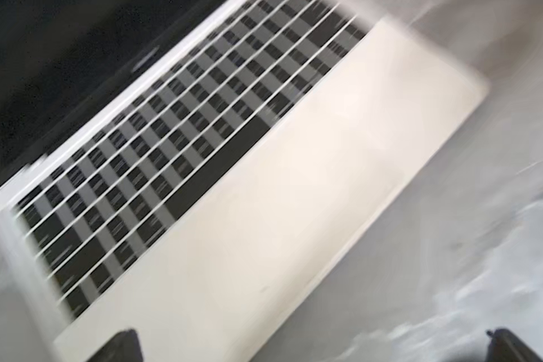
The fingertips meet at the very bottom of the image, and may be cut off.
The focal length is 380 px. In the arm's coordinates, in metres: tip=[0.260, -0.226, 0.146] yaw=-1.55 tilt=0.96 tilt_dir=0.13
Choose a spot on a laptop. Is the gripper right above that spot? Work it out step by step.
Laptop: pixel (59, 30)
Where the gripper would land: (348, 354)
Gap right in the image ~ -0.182 m
Gap up in the image ~ 0.183 m
Image right, in the arm's axes = (cos(yaw), sin(yaw)) = (cos(-1.55), sin(-1.55)) = (0.021, -1.000)
Image up, in the arm's axes = (-sin(yaw), cos(yaw)) = (1.000, 0.021)
Move = gap right * image right + gap up * image up = -0.182 * (0.021, -1.000) + 0.183 * (1.000, 0.021) = (0.179, 0.186) m
Goal = tip + move = (0.260, -0.226) + (0.179, 0.186) = (0.439, -0.040) m
Distance to move = sqrt(0.179**2 + 0.186**2) = 0.258 m
Lined up (within 0.02 m)? 0.258 >= 0.02, so no
